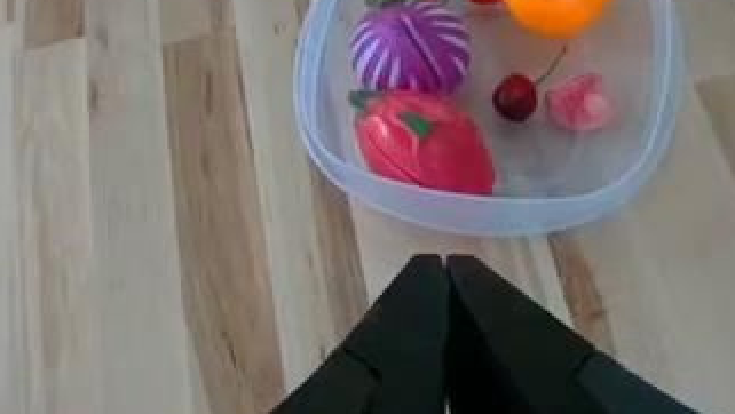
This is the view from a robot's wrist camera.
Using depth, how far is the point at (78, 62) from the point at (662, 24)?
Roughly 0.319 m in a straight line.
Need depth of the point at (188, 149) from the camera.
Approximately 0.389 m.
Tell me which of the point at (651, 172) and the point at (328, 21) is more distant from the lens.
The point at (328, 21) is farther.
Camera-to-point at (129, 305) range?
The camera is 0.363 m from the point at (129, 305).
